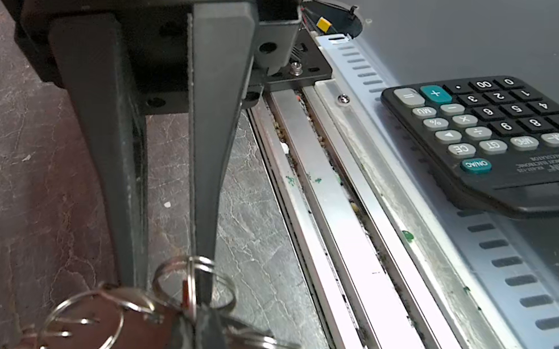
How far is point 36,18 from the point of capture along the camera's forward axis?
9.8cm

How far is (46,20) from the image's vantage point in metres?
0.099

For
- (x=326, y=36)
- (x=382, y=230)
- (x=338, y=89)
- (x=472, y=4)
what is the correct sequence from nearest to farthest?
1. (x=382, y=230)
2. (x=338, y=89)
3. (x=326, y=36)
4. (x=472, y=4)

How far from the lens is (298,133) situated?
0.323 m

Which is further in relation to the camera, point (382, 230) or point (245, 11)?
point (382, 230)

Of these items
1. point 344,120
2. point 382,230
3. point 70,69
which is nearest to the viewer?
point 70,69

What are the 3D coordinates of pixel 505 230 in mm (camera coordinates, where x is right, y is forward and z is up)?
(136, 286, -29)

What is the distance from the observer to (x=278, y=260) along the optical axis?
0.835ft

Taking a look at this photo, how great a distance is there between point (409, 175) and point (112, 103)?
0.806 ft

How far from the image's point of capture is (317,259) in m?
0.259

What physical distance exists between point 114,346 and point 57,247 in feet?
0.559

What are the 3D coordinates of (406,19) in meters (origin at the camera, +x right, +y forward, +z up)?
(0.136, 0.446, 0.162)

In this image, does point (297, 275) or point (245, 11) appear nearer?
point (245, 11)

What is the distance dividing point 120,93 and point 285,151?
0.711 ft

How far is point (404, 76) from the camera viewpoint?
1.251 ft

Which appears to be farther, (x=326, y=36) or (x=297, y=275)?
(x=326, y=36)

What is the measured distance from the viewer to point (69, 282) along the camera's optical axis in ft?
0.736

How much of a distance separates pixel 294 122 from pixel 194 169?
0.753 feet

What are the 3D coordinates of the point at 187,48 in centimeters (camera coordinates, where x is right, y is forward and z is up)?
(-3.2, 12.7, 4.1)

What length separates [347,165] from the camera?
306mm

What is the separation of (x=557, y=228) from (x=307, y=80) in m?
0.192

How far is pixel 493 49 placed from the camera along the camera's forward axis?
16.52 inches

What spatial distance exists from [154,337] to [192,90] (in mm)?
62
